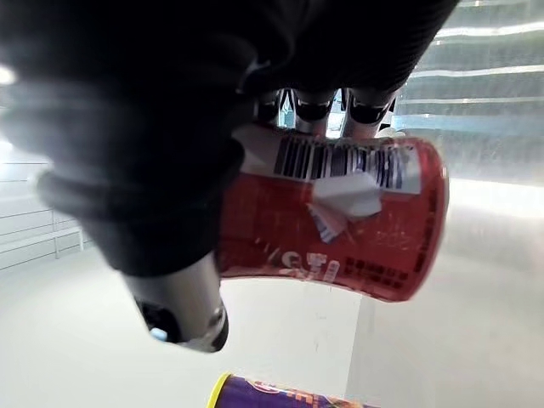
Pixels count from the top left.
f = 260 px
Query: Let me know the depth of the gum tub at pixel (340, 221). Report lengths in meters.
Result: 0.086 meters.
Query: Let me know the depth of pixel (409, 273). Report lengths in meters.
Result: 0.087 meters.
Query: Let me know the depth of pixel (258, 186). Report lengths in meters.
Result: 0.087 meters.
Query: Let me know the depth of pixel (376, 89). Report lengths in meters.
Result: 0.092 meters.
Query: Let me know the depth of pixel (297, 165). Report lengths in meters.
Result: 0.090 meters.
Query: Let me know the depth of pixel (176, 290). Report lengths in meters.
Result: 0.068 meters.
